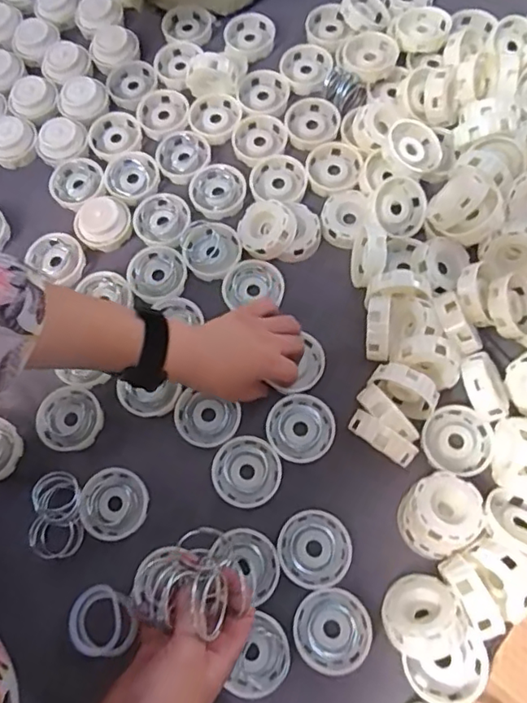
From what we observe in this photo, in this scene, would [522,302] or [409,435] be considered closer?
[409,435]

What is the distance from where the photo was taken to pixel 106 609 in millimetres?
473

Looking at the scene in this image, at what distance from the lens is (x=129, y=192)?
589 millimetres

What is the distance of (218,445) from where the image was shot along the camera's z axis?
0.503m

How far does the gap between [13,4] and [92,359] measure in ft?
1.798

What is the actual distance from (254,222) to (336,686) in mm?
425

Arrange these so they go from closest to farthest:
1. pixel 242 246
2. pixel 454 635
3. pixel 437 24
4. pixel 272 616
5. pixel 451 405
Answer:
pixel 454 635 < pixel 272 616 < pixel 451 405 < pixel 242 246 < pixel 437 24

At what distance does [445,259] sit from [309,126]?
21.3 cm

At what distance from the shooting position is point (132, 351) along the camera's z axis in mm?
406

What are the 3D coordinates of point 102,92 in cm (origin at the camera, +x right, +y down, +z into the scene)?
(-18.7, -30.1, 62.0)

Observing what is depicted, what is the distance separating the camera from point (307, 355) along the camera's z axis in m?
0.534

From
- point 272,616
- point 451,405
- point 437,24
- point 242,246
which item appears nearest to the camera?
point 272,616

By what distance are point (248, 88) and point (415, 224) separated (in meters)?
0.251

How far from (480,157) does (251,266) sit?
0.242m

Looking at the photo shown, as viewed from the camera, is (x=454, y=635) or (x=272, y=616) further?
(x=272, y=616)

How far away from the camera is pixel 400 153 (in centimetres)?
55.2

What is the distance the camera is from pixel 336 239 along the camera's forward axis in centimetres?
56.4

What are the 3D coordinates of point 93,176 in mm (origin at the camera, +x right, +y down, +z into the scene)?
(-191, -197, 602)

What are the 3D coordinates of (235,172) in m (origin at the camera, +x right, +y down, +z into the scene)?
(-0.031, -0.192, 0.582)

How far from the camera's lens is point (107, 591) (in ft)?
1.564

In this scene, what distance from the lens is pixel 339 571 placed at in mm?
472

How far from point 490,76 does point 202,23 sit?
343mm

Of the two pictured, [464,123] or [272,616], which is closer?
[272,616]
